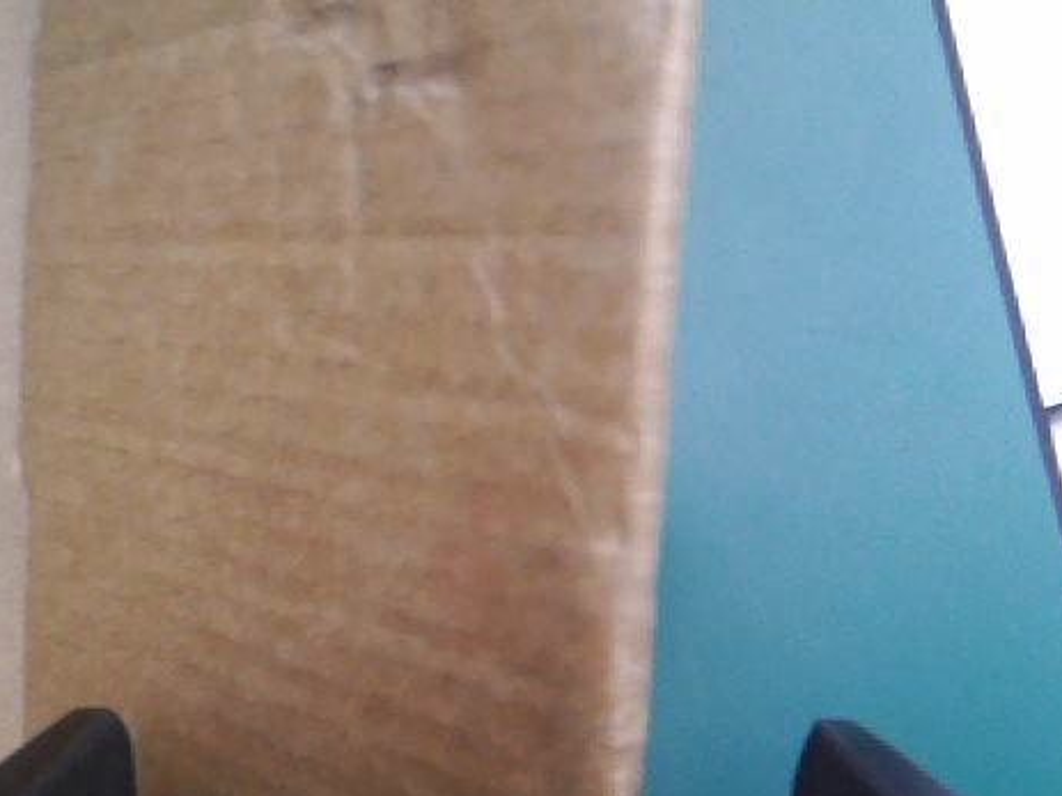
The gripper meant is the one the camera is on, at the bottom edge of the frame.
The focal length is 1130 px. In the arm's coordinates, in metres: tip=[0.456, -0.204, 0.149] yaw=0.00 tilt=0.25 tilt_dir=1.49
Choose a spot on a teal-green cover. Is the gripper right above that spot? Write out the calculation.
Teal-green cover: at (813, 349)
Where the gripper would land: (448, 638)
Error right in the image ≈ 0.060 m
Error up in the image ≈ 0.050 m
Image right, in the arm's axes = (cos(yaw), sin(yaw)) = (cos(0.00), sin(0.00)) = (1.000, 0.000)
Image up, in the arm's axes = (-sin(yaw), cos(yaw)) = (0.000, 1.000)
Move = error right * image right + error up * image up = 0.060 * (1.000, 0.000) + 0.050 * (0.000, 1.000) = (0.060, 0.050) m
Goal = tip + move = (0.456, -0.204) + (0.060, 0.050) = (0.516, -0.154) m
Distance to move = sqrt(0.060^2 + 0.050^2) = 0.078 m
Lined up (within 0.02 m)? 0.078 >= 0.02, so no
